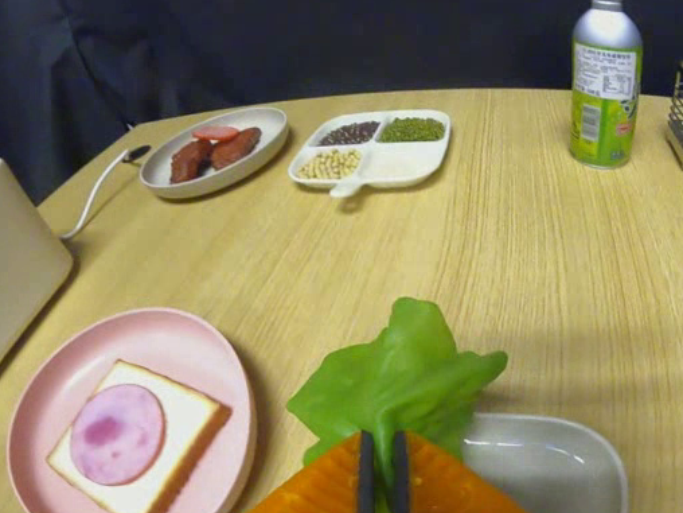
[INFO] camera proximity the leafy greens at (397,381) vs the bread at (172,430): leafy greens
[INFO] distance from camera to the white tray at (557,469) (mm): 164
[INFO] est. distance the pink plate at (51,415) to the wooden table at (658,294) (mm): 446
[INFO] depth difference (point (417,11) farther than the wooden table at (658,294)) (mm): 349
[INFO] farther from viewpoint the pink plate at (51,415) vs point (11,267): point (11,267)
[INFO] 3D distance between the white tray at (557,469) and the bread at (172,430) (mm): 205
